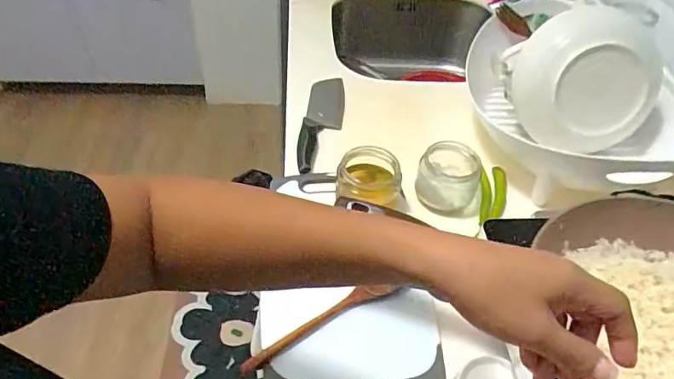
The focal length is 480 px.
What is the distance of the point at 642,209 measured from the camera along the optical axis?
54.0 cm

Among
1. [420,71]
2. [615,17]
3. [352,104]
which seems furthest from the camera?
[420,71]

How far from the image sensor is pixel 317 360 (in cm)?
49.4

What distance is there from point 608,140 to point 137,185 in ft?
2.123

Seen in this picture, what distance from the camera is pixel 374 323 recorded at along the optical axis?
1.718 ft

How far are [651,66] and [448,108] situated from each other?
1.090 feet

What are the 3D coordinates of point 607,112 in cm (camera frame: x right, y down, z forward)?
(37.4, -10.6, 67.1)

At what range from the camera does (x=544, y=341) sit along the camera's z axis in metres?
0.269

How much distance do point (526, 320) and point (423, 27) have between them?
1200 mm

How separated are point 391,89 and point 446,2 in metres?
0.456

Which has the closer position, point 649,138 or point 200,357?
point 649,138

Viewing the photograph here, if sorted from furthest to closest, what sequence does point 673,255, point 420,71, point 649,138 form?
point 420,71 > point 649,138 > point 673,255

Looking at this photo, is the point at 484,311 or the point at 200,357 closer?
the point at 484,311

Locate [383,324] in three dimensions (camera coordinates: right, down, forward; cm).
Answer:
(5.0, 14.7, 52.3)

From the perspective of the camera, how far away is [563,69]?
0.658 meters

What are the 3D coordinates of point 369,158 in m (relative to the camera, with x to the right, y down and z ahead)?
(0.043, -0.041, 0.638)

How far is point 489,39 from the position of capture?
0.828m

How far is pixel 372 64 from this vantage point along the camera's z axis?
4.309 ft

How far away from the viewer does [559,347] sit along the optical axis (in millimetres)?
272

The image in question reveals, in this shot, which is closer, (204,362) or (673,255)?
(673,255)

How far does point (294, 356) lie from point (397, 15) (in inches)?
40.95

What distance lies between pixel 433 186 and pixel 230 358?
1.016m

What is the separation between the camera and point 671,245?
53.7 centimetres
